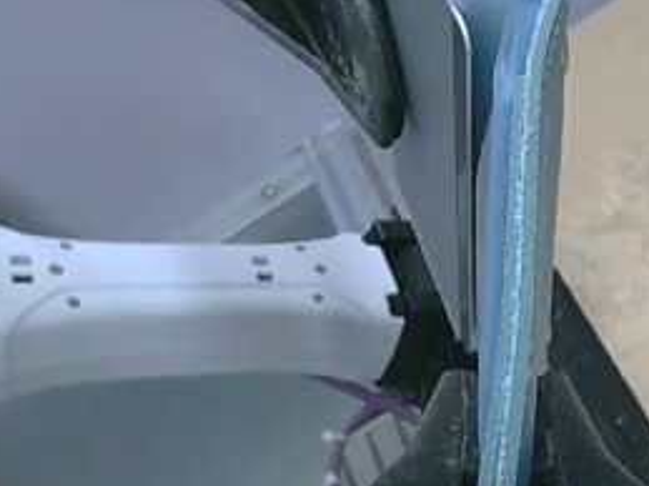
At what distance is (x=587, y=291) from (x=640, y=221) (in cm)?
5.9

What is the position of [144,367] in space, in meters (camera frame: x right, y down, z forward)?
(-0.080, 0.057, 0.471)

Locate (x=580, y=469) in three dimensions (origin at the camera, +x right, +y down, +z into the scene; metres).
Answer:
(0.026, 0.024, 0.099)

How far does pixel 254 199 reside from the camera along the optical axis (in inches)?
32.49

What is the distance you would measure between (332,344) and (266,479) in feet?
0.70

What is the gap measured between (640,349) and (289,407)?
0.25m

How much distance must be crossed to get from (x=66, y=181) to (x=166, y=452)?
215mm

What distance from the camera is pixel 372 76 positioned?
0.19m

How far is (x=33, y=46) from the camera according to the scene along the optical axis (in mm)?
699

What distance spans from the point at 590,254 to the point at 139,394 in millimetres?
360

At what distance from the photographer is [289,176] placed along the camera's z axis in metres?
0.82

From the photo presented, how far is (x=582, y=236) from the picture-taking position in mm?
648

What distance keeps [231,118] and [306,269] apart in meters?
0.32

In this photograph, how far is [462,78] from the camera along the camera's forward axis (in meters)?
0.14

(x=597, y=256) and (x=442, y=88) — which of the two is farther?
(x=597, y=256)

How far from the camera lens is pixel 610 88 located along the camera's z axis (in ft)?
2.30

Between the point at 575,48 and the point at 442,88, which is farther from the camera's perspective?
the point at 575,48

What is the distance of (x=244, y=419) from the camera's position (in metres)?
0.71

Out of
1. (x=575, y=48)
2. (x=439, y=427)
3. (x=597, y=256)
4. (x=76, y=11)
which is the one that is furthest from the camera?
(x=575, y=48)

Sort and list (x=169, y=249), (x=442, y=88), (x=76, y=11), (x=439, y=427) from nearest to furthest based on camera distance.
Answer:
(x=439, y=427)
(x=442, y=88)
(x=169, y=249)
(x=76, y=11)

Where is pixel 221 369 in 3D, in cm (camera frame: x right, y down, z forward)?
(-4.7, 6.1, 48.7)

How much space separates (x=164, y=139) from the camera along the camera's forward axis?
0.78m

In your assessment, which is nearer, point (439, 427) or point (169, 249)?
point (439, 427)
